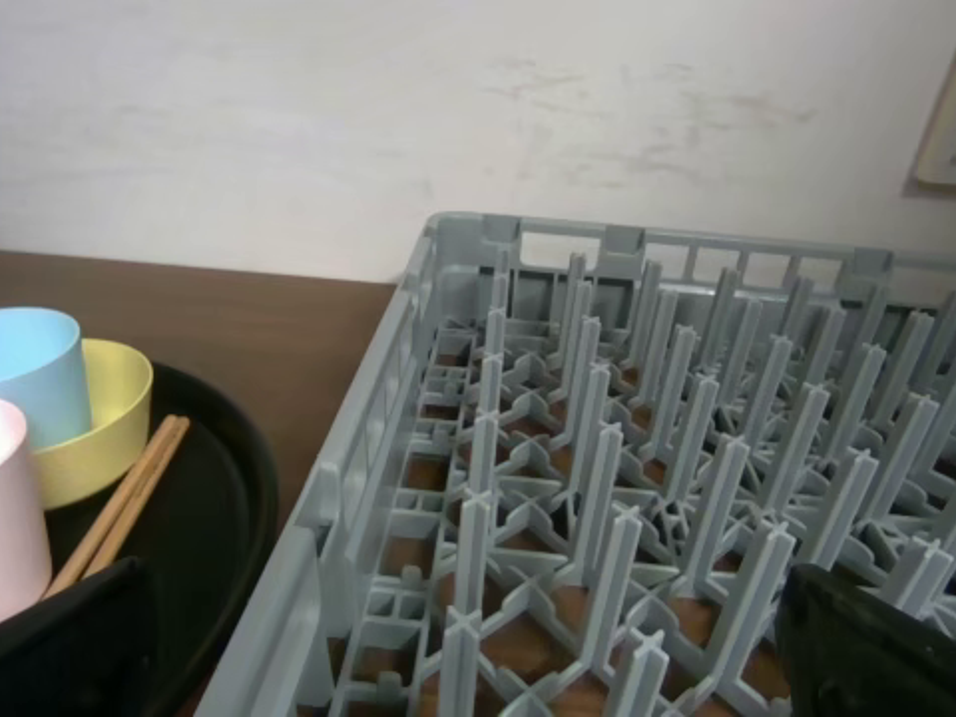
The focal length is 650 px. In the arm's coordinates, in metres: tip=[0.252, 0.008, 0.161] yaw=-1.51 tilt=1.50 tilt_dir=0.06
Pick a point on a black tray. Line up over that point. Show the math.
Black tray: at (204, 530)
Going straight down, the gripper lands: below the picture
Offset right in the picture ≈ -0.127 m
Offset up in the picture ≈ 0.181 m
Picture right, in the arm's axes = (cos(yaw), sin(yaw)) = (cos(-1.51), sin(-1.51)) = (0.061, -0.998)
Picture up, in the arm's axes = (-sin(yaw), cos(yaw)) = (0.998, 0.061)
Move = offset right * picture right + offset up * picture up = -0.127 * (0.061, -0.998) + 0.181 * (0.998, 0.061) = (0.173, 0.138) m
Goal = tip + move = (0.252, 0.008) + (0.173, 0.138) = (0.425, 0.146) m
Length of the move = sqrt(0.173^2 + 0.138^2) = 0.221 m
Lined up to begin with (within 0.02 m)? 0.221 >= 0.02, so no
